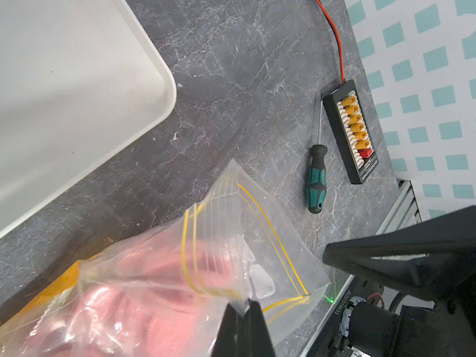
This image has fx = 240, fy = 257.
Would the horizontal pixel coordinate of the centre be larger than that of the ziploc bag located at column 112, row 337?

yes

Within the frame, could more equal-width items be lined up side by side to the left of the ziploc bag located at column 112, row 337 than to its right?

no

